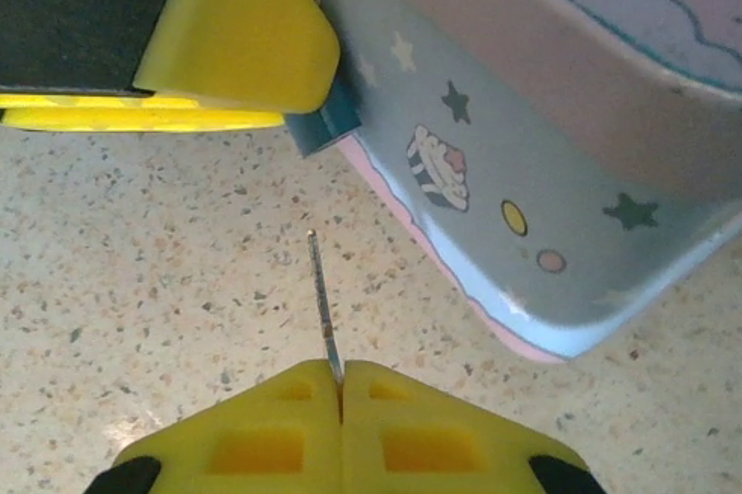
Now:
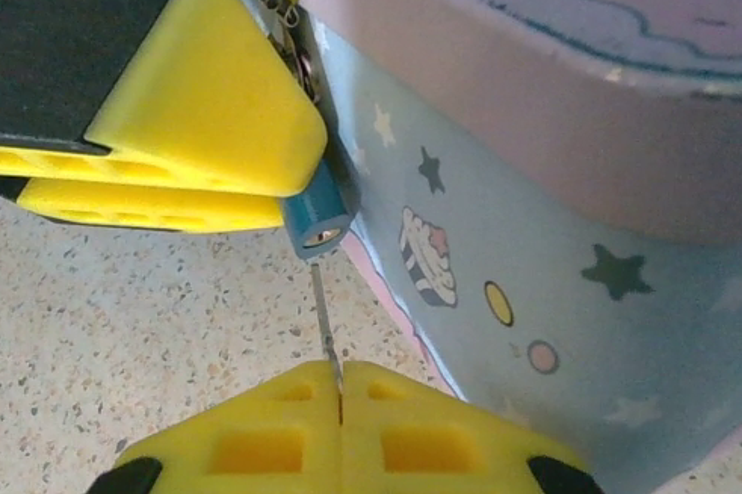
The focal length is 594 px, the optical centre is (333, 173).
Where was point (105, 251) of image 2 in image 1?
[14, 156]
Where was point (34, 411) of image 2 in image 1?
out of view
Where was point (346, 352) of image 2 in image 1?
[297, 199]
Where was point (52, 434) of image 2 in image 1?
out of view
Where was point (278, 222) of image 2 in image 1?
moved
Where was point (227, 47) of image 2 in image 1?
moved
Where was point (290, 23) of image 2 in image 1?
moved
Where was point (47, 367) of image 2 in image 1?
out of view
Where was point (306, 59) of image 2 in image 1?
moved
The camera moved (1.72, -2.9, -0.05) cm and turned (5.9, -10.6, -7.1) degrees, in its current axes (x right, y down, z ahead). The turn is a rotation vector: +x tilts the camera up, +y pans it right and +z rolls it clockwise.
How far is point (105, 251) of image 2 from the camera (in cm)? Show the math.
In image 1: (14, 156)
Lens distortion: small
Corrected for the turn = (14, 156) rotated by (-5.9, 10.6, 7.1) degrees = (145, 186)
Parallax in y = 186 - 251 = -65 px
Pixels from centre = 186 - 173 = 13 px
Depth = (focal length · move down - pixels from centre · move ahead) / parallax = (594 · (-2.9) - 13 · (-0.05)) / (-65) = (-1722.6 - (-0.65)) / (-65) = -1721.95 / (-65) = 26.5 cm
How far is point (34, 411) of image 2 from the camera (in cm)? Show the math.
In image 1: out of view, so can't triangulate
Depth by eye ≈ 22.6 cm
